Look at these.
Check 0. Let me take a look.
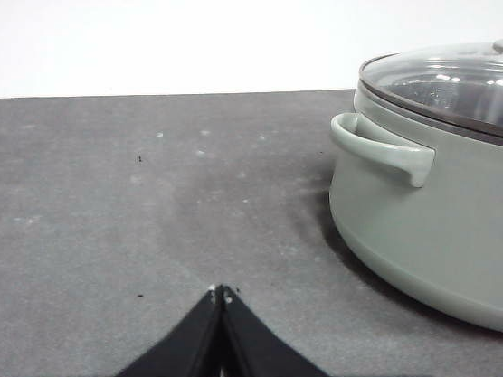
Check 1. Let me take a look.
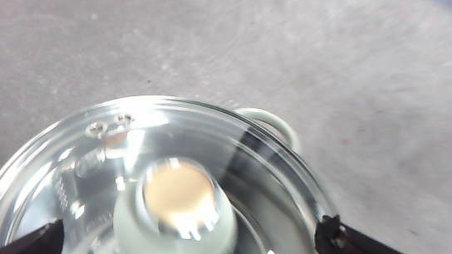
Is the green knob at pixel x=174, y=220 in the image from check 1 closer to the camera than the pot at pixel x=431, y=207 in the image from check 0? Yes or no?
yes
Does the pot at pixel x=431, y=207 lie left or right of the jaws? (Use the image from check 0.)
right
